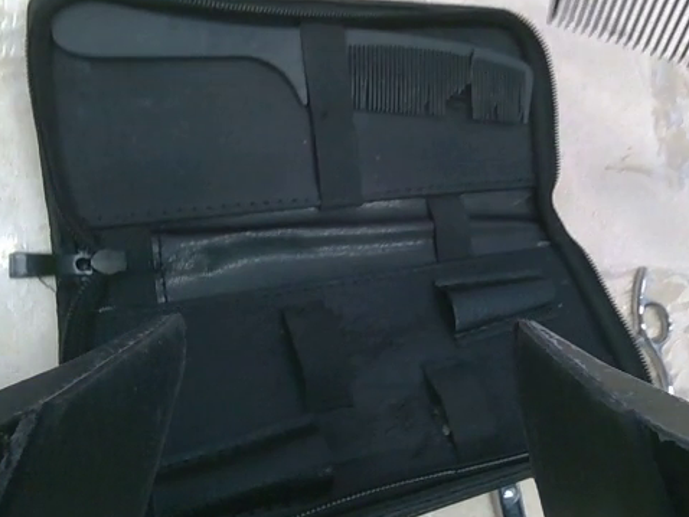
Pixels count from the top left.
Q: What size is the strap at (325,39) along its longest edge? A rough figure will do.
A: Around 76 mm.
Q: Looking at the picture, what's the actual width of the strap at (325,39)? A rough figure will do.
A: Around 19 mm.
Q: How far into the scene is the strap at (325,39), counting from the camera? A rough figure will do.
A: Around 233 mm.
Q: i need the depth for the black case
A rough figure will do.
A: Around 232 mm.
